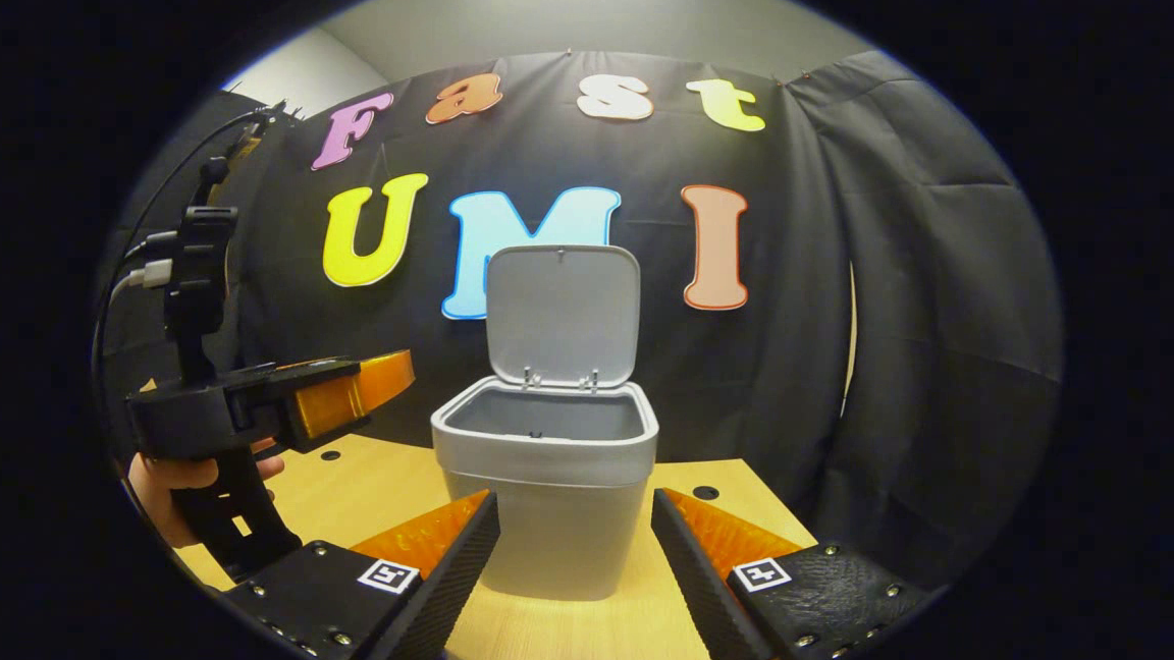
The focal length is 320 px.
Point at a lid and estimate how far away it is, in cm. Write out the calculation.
Position in the image: (561, 287)
Endpoints: (487, 315), (638, 315)
Size in the image = 638 - 487 = 151 px
Actual size: about 18.6 cm
Depth = focal length * actual size / size in the image = 320 * 18.6 / 151 = 39.4 cm
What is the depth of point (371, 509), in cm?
42.2
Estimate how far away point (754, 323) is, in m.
0.619
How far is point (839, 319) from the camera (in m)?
0.527
